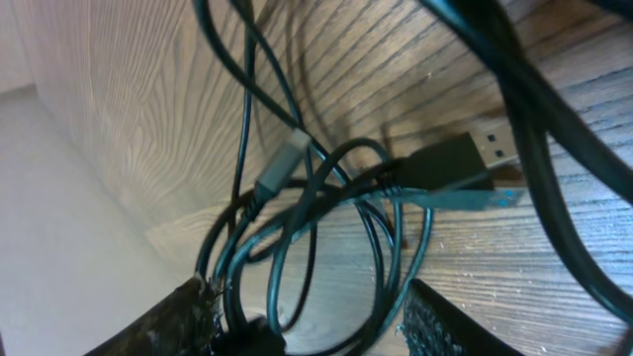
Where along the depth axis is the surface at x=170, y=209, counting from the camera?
Roughly 456 mm.

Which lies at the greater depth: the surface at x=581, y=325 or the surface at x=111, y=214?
The surface at x=111, y=214, by depth.

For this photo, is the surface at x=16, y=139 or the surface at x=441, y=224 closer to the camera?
That's the surface at x=441, y=224.

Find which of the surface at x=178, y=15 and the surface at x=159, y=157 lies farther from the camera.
The surface at x=159, y=157 lies farther out.

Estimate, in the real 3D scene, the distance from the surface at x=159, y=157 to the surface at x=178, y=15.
207 mm

